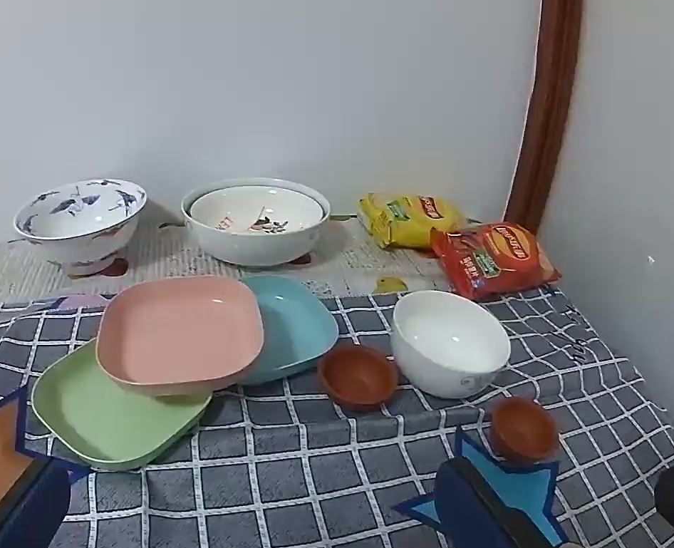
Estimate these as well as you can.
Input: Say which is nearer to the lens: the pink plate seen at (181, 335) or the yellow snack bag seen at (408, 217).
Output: pink plate
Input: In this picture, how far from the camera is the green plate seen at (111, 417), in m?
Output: 0.322
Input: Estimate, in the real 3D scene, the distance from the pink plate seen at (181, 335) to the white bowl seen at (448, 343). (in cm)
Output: 27.1
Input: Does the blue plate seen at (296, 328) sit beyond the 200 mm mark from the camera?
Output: yes
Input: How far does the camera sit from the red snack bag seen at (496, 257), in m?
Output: 0.577
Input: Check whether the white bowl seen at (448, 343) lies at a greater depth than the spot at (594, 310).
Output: no
